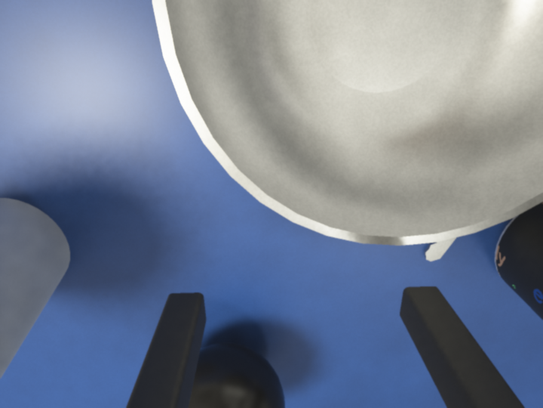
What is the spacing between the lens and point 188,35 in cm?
9.7

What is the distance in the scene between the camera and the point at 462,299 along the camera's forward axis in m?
0.179

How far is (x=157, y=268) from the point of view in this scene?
0.168 metres

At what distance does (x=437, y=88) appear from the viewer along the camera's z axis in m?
0.132

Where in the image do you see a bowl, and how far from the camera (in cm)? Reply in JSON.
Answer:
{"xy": [368, 109], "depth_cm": 13.5}

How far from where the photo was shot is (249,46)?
0.118m

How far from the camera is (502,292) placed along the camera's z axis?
0.584 ft

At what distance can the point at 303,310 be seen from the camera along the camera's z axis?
180 mm

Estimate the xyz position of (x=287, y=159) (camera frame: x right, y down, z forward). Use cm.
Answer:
(0.6, -1.5, 12.4)

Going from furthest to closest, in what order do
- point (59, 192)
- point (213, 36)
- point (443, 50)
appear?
1. point (59, 192)
2. point (443, 50)
3. point (213, 36)

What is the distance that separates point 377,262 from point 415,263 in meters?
0.018

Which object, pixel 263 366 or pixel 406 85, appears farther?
pixel 263 366

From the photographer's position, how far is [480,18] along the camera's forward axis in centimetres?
12.3

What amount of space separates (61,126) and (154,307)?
93mm

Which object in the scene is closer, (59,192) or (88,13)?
(88,13)

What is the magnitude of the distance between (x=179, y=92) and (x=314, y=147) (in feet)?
0.181

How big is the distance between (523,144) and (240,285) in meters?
0.127

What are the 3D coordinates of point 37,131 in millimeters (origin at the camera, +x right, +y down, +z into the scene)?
(-92, -28, 141)
